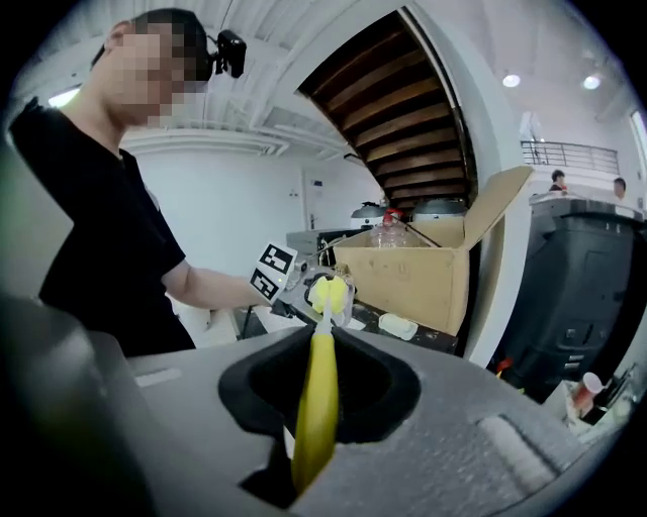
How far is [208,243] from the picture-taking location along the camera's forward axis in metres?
1.915

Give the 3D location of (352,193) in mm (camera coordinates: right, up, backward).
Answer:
(678, 1425, -3504)

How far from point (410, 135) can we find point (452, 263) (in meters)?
1.791

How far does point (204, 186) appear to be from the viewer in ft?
5.825

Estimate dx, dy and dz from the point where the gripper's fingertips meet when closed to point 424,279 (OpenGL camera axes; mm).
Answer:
(305, -28, -298)

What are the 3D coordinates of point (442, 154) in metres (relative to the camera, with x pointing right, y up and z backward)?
(1.342, 1.109, -1.294)

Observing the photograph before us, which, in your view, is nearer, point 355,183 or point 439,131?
point 439,131

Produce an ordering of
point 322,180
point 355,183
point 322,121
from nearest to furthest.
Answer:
point 322,121 → point 322,180 → point 355,183

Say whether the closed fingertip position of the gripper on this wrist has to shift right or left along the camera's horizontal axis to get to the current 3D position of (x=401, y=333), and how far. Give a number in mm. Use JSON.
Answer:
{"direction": "right", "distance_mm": 249}

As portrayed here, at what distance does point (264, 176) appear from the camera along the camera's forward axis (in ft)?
7.566

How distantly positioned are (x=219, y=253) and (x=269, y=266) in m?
2.321

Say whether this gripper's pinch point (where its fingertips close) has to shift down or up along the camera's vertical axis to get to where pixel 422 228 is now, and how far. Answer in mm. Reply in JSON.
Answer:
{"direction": "up", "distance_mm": 193}

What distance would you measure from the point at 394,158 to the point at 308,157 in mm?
1752

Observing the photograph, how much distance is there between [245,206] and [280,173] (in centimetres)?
87.7

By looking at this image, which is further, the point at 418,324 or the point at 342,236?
the point at 342,236

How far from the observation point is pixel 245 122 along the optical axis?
1643mm

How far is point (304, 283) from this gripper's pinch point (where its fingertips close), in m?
0.178

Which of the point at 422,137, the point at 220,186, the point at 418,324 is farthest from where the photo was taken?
the point at 220,186

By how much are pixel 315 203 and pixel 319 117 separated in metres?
1.594

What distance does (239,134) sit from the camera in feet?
5.182

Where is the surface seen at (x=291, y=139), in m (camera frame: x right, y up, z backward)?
(-0.508, 1.760, -2.036)

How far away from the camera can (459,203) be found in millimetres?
1026

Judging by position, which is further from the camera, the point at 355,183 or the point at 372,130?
the point at 355,183

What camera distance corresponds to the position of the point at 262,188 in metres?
2.314

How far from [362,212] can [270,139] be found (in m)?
1.721

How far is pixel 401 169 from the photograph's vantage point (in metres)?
1.732

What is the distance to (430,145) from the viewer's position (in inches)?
49.44
